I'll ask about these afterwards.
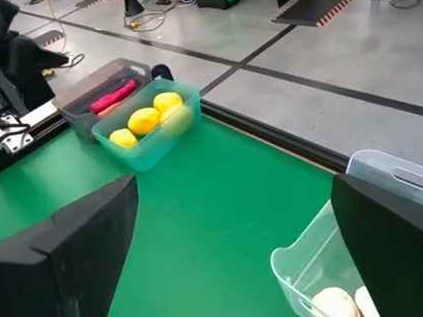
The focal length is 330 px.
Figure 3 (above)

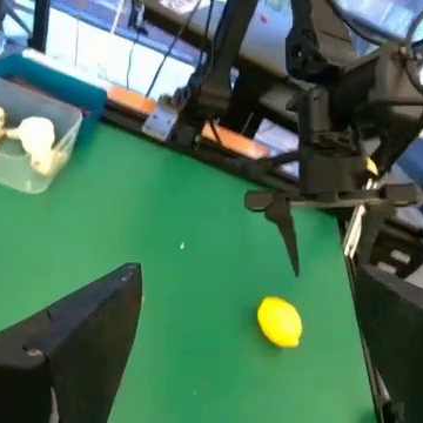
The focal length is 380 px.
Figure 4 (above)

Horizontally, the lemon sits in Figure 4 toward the right.
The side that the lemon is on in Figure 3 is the left.
